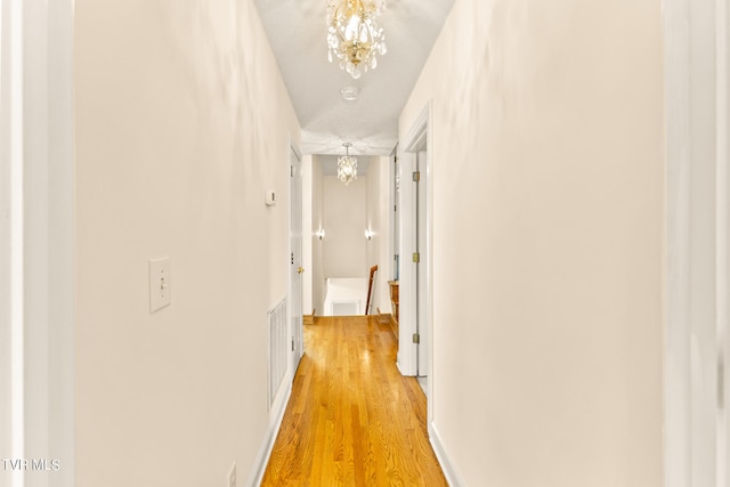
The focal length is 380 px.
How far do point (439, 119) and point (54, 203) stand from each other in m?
1.95

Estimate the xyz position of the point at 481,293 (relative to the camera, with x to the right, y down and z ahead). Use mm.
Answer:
(466, 200, 1499)

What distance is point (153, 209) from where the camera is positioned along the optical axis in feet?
2.93

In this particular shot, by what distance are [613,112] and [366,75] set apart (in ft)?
6.94

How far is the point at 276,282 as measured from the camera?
8.34 ft

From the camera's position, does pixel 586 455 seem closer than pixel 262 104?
Yes

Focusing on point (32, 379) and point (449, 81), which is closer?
point (32, 379)

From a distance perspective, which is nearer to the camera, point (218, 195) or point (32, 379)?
point (32, 379)

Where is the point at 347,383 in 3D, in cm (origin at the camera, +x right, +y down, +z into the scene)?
(-15, 118, 316)

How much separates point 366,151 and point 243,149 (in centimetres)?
324

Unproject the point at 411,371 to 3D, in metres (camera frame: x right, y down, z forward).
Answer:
(0.41, 1.14, 3.35)

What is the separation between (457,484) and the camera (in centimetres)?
177

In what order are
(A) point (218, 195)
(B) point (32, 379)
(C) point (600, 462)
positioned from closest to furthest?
(B) point (32, 379) < (C) point (600, 462) < (A) point (218, 195)

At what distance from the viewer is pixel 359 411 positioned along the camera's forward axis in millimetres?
2664

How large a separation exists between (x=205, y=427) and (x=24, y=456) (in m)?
0.81

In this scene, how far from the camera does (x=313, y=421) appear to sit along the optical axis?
2525mm

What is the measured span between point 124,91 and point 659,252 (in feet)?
3.51

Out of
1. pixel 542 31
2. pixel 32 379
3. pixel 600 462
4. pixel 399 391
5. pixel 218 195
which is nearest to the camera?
pixel 32 379

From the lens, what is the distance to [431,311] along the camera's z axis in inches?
92.5

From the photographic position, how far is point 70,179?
21.5 inches

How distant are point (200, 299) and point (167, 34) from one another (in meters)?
0.75

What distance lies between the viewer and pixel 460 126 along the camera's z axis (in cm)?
177

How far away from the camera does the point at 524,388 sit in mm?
1143
